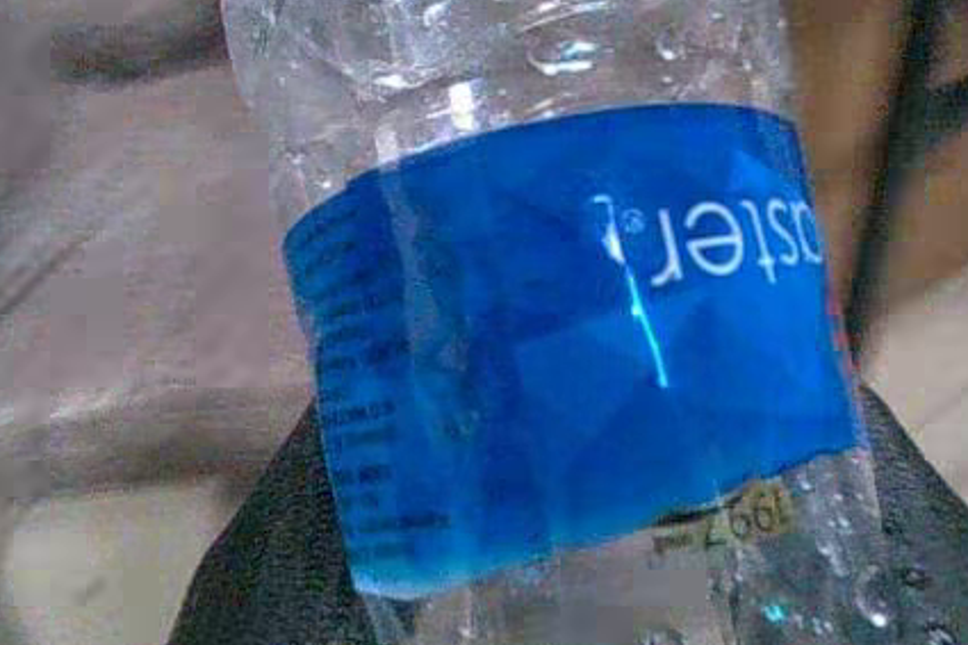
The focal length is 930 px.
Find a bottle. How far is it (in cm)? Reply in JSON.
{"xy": [504, 26], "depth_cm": 6.7}
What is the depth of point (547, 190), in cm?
6.0
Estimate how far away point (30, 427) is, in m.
0.519
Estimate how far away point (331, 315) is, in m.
0.067
